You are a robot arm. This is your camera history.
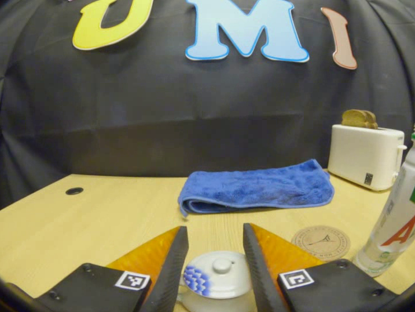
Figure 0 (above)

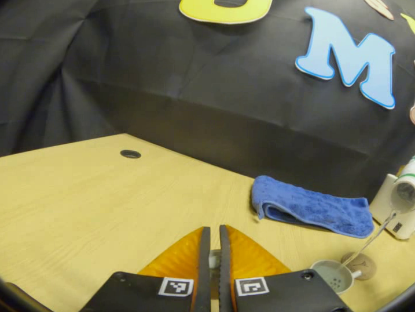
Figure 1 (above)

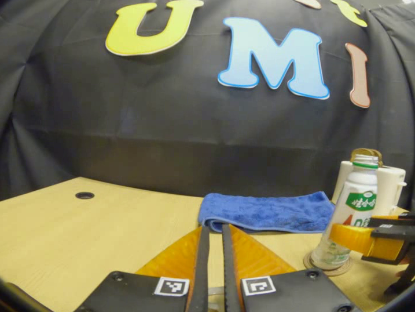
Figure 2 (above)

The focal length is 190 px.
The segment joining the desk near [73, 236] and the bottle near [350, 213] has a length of 49.7 cm.
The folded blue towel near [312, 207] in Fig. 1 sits 40.1 cm from the camera.
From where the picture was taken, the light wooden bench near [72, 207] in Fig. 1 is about 24.3 cm away.
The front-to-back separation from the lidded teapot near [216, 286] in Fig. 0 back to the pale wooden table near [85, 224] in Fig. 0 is 24.4 cm.
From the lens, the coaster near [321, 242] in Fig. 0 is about 23.1 cm away.
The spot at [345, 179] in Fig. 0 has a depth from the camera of 49.2 cm.
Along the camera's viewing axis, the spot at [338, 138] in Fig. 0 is 51.1 cm out.
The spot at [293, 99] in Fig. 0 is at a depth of 59.1 cm.
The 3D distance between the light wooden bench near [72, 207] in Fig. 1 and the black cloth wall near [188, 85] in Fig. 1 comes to 57.5 cm.
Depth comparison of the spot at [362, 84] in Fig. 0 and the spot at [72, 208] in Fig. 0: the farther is the spot at [362, 84] in Fig. 0.
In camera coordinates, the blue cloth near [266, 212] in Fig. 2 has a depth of 46.4 cm.
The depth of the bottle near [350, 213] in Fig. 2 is 19.2 cm.
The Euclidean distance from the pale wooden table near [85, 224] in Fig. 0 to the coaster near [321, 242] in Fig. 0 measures 46.7 cm.
